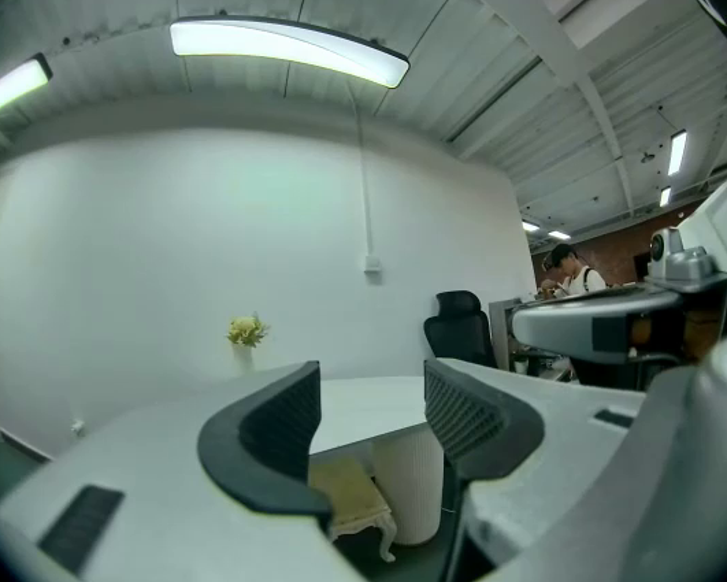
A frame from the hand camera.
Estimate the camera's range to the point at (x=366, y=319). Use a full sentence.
Measured from the camera, the point at (x=366, y=319) is 111.5 cm away.

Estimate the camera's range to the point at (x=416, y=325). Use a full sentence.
Measured from the camera, the point at (x=416, y=325) is 121.8 cm away.

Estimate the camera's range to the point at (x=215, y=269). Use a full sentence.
Measured from the camera, the point at (x=215, y=269) is 88.2 cm away.

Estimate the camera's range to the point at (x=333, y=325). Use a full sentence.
Measured from the camera, the point at (x=333, y=325) is 105.0 cm away.

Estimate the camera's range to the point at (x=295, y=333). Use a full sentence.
Measured from the camera, the point at (x=295, y=333) is 98.1 cm away.

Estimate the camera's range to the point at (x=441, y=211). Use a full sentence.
Measured from the camera, the point at (x=441, y=211) is 142.6 cm away.

